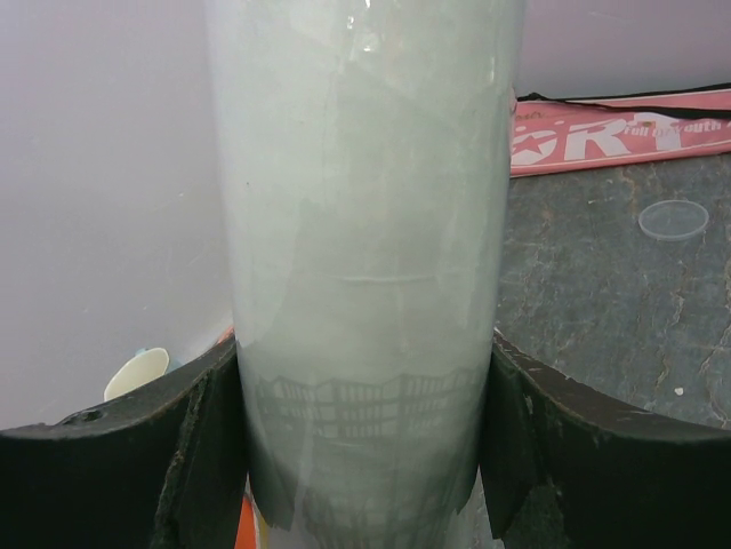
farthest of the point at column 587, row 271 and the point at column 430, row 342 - the point at column 587, row 271
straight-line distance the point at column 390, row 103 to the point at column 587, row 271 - 49 centimeters
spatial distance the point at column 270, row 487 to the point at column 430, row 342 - 6 centimeters
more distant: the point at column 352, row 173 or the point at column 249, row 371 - the point at column 249, row 371
